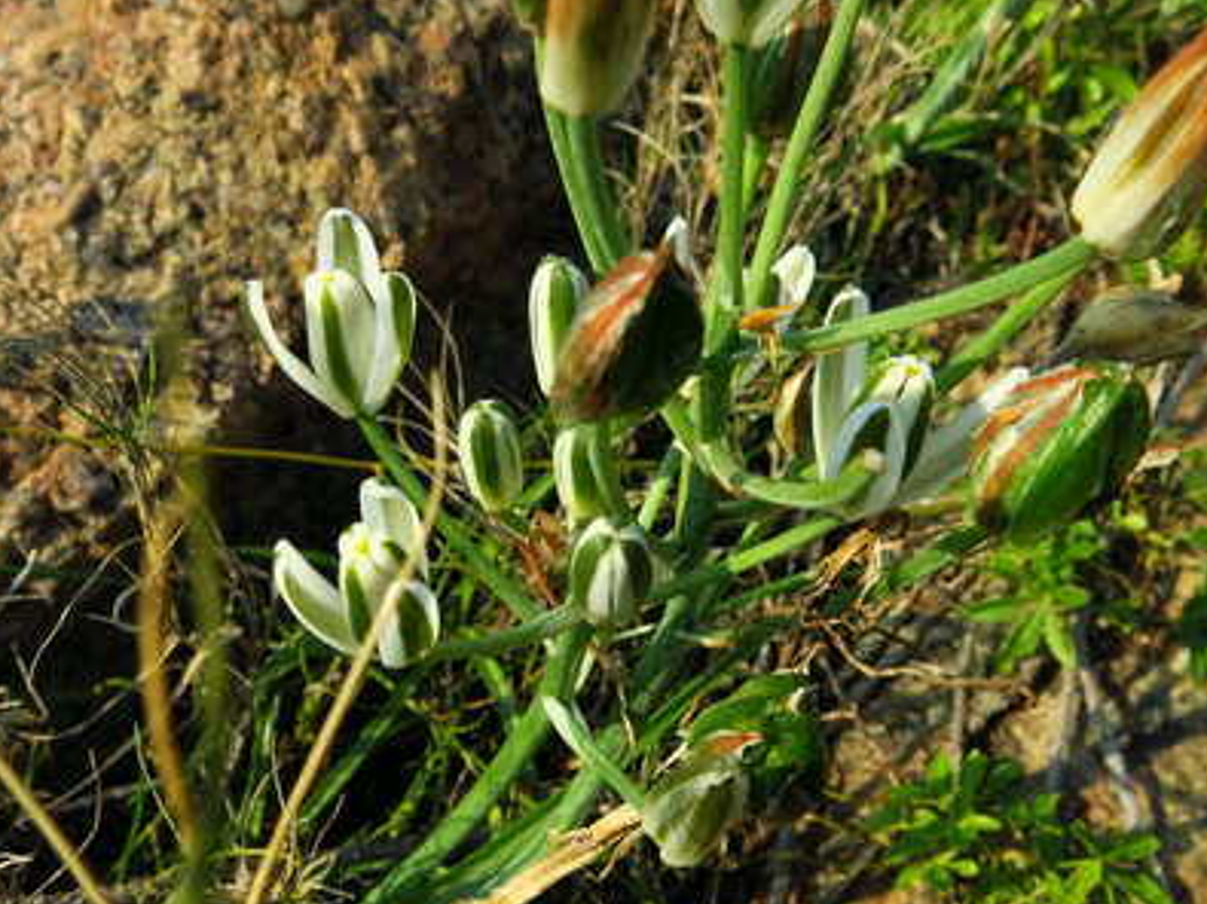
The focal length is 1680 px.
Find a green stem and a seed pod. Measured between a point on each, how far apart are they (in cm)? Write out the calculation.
Green stem: pixel (948, 300), depth: about 15.8 cm
Seed pod: pixel (631, 340), depth: about 15.3 cm
Gap across the image: about 3.1 cm
Depth gap = 15.8 - 15.3 = 0.5 cm
Distance = sqrt(gap across the image^2 + depth gap^2) = sqrt(3.1^2 + 0.5^2) = 3.1 cm
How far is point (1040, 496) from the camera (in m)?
0.165
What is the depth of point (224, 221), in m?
0.237
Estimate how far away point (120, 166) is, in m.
0.234
